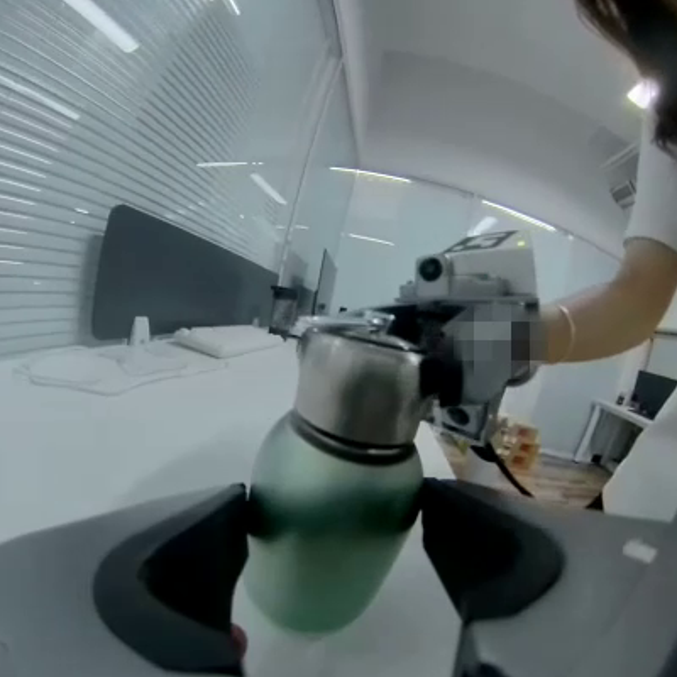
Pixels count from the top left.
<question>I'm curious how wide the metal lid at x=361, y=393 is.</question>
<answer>1.3 in.</answer>
